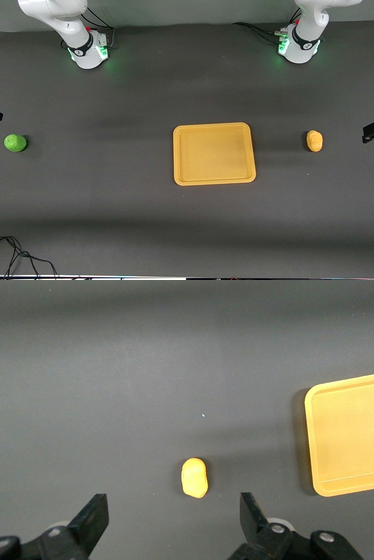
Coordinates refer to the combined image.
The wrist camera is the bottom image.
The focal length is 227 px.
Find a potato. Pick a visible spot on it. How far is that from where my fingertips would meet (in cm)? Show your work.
Where the fingertips would meet: at (174, 507), depth ≈ 16.4 cm
Potato: at (193, 477), depth ≈ 48.9 cm
Ahead = object depth − fingertip depth = 48.9 − 16.4 = 32.5 cm
Right of the fingertips ≈ 2.1 cm
Down from the fingertips ≈ 5.8 cm
Distance = √(ahead² + right² + down²) = √(32.5² + 2.1² + 5.8²) = 33.1 cm
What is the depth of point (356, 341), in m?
0.50
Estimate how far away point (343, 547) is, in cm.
9.2
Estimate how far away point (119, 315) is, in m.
0.49
